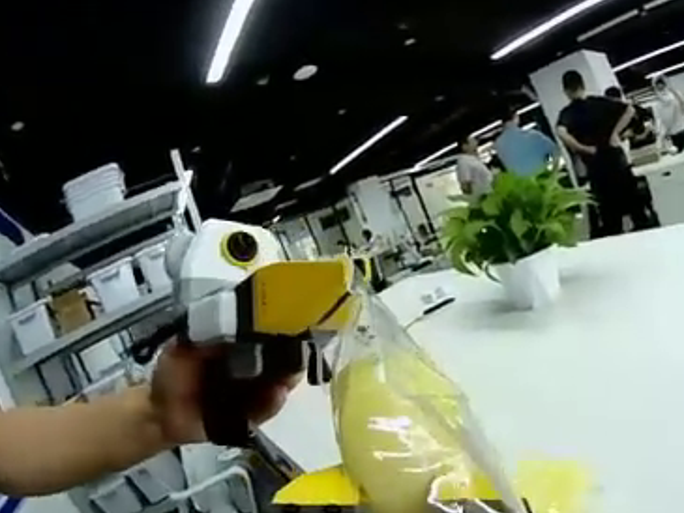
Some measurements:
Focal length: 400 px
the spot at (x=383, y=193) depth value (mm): 5635
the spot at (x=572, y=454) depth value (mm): 342
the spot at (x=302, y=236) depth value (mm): 5659
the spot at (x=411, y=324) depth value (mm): 1186
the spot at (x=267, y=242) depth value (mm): 268
